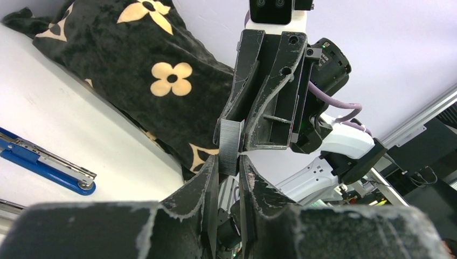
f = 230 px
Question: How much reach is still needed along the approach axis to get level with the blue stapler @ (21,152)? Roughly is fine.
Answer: The blue stapler @ (21,152): 14 centimetres.

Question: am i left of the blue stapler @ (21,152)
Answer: no

